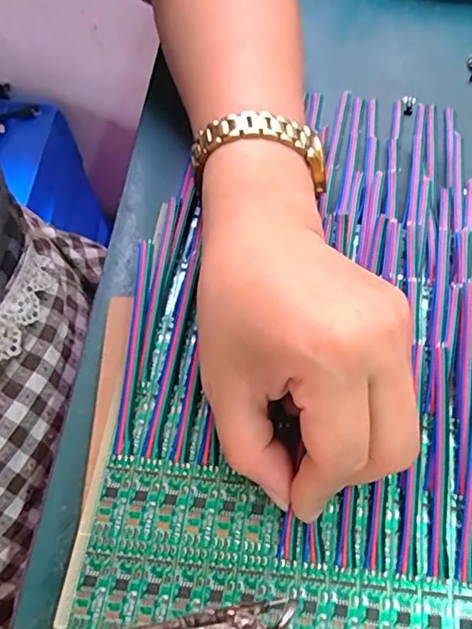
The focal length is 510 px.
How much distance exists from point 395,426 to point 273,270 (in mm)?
70

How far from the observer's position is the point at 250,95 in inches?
9.36

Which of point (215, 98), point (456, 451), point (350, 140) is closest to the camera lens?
point (456, 451)

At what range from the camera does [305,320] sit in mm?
164

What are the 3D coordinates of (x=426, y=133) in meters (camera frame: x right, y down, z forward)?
(0.112, -0.106, 0.293)

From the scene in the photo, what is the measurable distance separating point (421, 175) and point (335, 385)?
0.546 feet

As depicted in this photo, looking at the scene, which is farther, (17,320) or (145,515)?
(17,320)

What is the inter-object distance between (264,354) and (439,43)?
0.920ft

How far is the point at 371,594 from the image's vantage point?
0.630ft

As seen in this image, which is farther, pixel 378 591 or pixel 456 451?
pixel 456 451

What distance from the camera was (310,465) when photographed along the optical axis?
17.5 centimetres

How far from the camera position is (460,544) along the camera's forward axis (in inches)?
7.81

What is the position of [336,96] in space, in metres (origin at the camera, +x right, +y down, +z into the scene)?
(0.062, -0.132, 0.309)

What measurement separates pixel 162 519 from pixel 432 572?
0.361ft

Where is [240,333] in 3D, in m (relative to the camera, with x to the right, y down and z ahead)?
(0.002, 0.007, 0.179)

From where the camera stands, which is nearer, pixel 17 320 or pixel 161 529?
pixel 161 529

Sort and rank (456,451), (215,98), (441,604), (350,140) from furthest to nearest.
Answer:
(350,140) > (215,98) > (456,451) > (441,604)

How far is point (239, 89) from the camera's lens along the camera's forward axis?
23.8 centimetres

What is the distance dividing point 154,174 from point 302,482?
187mm

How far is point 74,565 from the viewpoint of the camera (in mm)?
203

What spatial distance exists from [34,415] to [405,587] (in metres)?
0.21

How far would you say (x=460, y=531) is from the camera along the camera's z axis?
200 millimetres

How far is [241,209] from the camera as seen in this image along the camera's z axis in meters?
0.21
